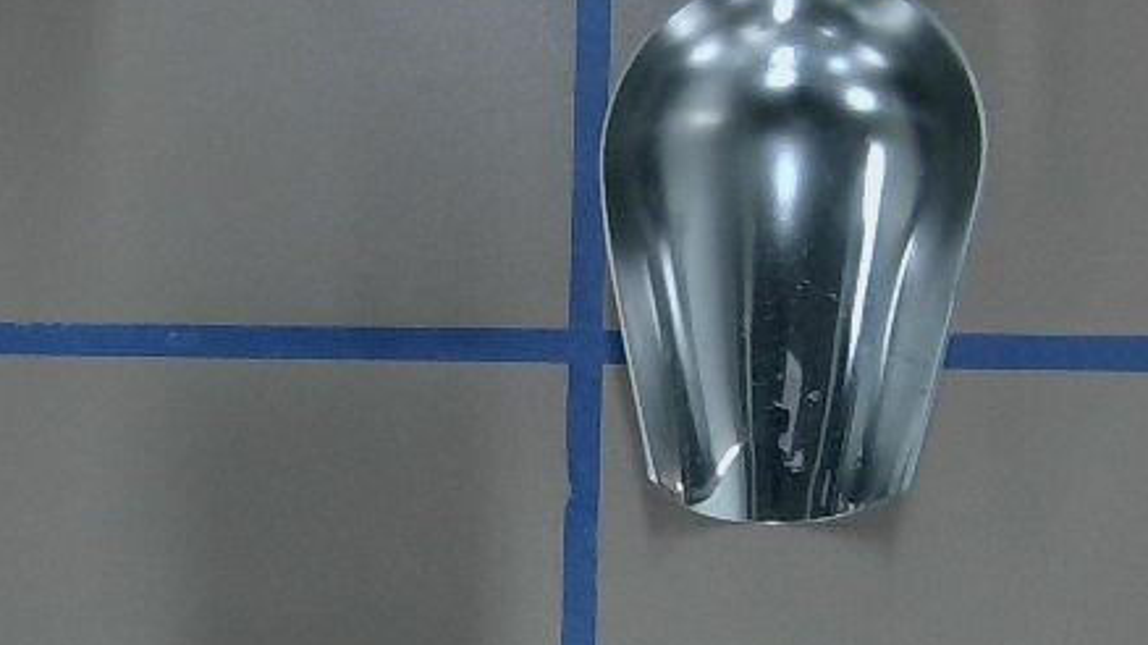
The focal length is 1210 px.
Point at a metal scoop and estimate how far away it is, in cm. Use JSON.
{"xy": [795, 242], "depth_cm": 31.1}
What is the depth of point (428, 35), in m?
0.359
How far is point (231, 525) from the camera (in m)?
0.359
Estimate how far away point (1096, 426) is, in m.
0.338
